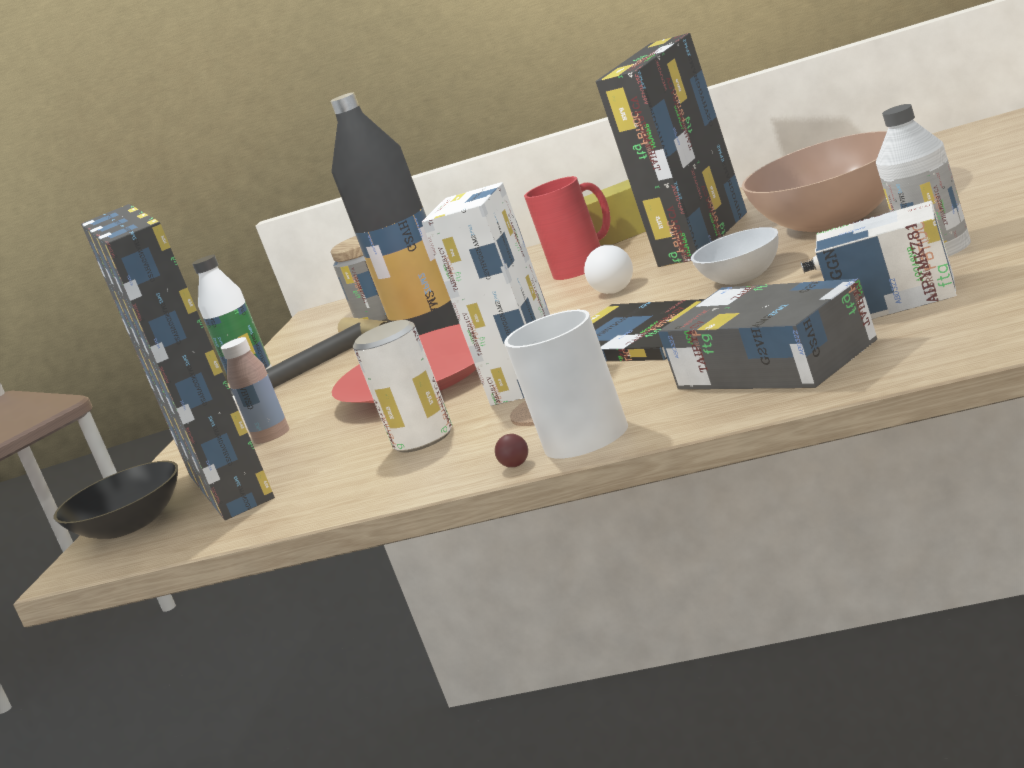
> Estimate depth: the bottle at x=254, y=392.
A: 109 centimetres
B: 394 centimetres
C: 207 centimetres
C
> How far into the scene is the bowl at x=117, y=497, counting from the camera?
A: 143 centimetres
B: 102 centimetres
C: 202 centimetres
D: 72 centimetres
C
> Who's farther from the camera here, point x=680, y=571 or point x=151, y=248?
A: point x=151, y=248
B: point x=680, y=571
B
